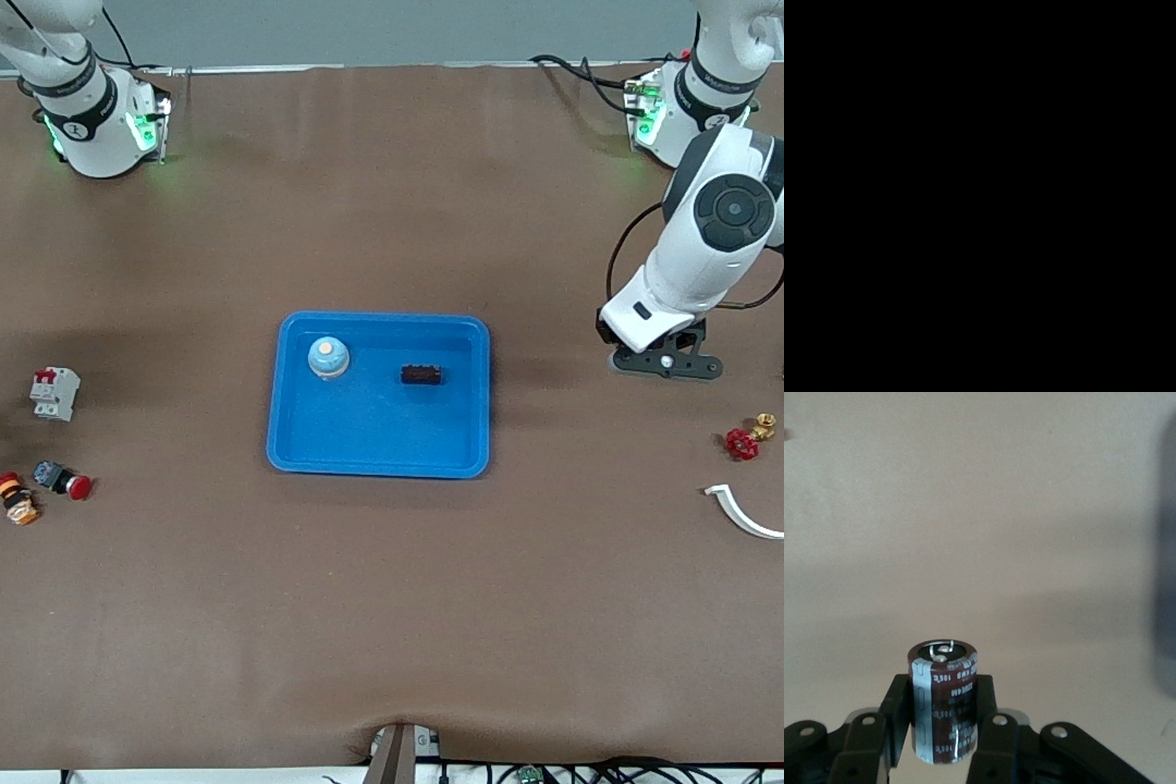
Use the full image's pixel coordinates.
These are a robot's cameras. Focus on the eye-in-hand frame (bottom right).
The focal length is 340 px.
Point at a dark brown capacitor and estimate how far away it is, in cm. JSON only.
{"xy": [944, 714], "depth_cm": 13.8}
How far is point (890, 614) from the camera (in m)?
0.317
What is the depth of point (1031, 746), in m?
0.111
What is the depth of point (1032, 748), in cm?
11.0
